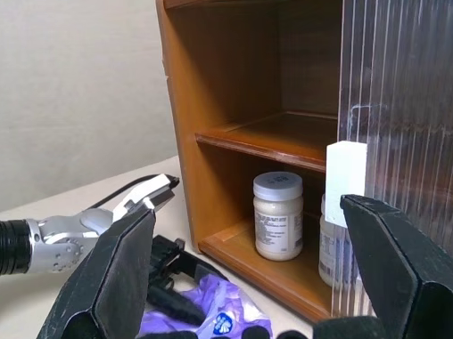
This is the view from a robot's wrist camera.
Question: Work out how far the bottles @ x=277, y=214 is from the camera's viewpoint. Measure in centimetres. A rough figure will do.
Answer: 37cm

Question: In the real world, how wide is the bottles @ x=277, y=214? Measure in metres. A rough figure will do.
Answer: 0.05m

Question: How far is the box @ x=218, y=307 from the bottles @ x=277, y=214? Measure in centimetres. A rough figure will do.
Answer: 12cm

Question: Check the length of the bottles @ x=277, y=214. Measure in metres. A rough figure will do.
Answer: 0.10m

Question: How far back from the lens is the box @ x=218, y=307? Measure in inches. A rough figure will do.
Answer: 12in

